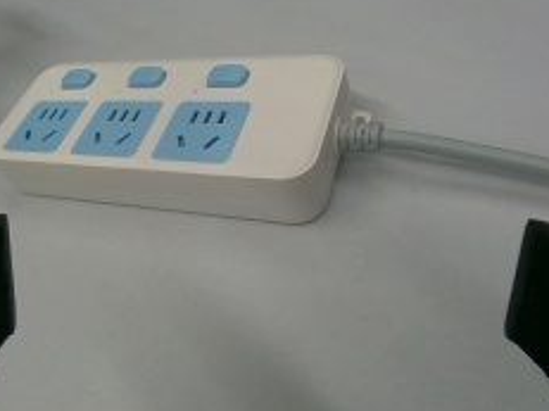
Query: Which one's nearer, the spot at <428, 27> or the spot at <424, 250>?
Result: The spot at <424, 250>
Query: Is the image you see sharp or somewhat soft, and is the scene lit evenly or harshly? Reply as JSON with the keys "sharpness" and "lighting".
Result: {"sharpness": "somewhat soft", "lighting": "even"}
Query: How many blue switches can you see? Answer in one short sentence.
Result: I can see three blue switches.
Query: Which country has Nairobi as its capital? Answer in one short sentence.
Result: Nairobi is the capital of Kenya.
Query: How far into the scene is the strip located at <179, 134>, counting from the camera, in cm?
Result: 20.8 cm
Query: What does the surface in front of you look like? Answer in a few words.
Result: A plain, light grey surface
